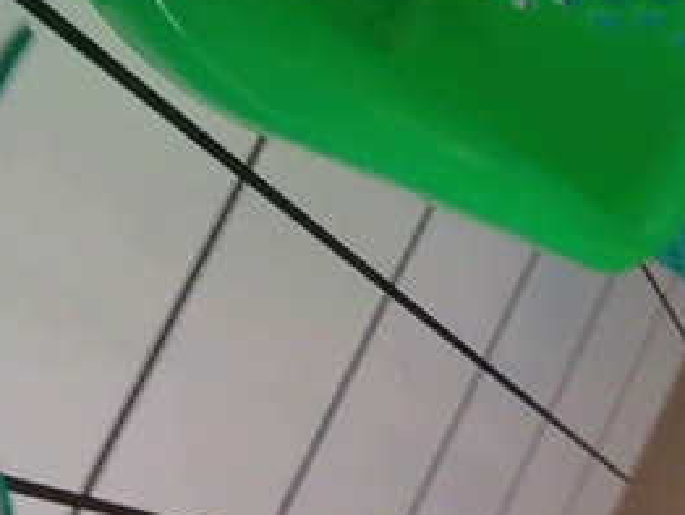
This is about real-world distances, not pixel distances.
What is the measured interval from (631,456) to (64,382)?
1.670ft

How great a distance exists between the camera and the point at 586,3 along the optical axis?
306 mm

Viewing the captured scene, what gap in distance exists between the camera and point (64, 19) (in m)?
0.22

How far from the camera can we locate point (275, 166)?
0.30 m

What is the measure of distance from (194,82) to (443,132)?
0.181ft

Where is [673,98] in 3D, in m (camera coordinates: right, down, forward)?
(0.090, -0.043, 0.292)

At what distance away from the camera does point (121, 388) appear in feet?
0.89

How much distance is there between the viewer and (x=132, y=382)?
10.79 inches

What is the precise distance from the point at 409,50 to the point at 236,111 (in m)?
0.19

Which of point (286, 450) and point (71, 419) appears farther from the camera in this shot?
point (286, 450)

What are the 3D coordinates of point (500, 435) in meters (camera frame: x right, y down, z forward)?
(0.074, 0.084, 0.492)

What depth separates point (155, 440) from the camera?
11.39 inches

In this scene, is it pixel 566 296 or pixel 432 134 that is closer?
pixel 432 134

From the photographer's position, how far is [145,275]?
0.872 ft

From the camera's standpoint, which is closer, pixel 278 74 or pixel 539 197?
pixel 278 74

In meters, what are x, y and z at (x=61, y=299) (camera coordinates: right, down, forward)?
(-0.068, 0.010, 0.245)

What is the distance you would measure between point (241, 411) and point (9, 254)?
11.2 cm

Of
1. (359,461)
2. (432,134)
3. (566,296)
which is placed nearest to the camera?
(432,134)

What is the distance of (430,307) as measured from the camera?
15.62 inches

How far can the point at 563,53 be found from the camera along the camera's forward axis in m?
0.30

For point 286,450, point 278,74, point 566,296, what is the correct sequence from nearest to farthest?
1. point 278,74
2. point 286,450
3. point 566,296

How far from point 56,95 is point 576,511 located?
0.49m

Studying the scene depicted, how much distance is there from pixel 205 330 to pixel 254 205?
38mm
